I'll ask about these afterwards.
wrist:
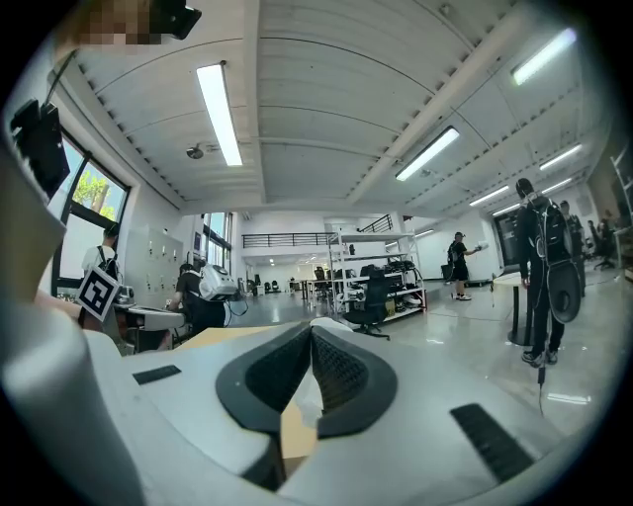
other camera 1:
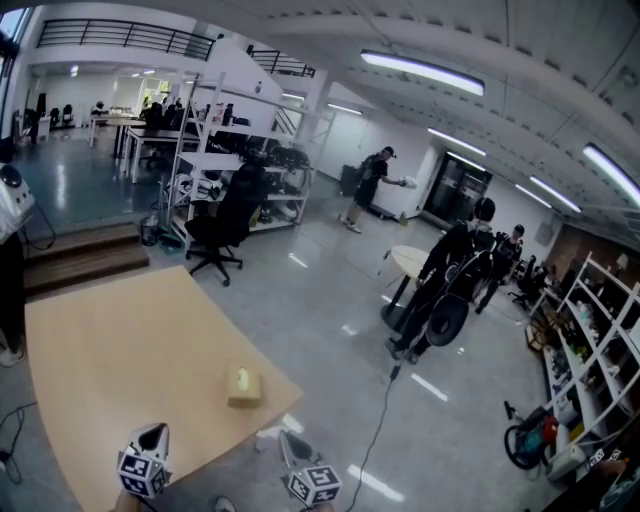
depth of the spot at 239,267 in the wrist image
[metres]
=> 4.80
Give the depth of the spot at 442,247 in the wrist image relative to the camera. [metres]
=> 4.05
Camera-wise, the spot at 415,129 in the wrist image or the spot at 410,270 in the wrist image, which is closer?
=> spot at 415,129 in the wrist image
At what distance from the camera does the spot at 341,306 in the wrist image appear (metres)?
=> 2.83
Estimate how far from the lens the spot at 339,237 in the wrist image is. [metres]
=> 2.57
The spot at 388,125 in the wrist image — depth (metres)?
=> 1.43
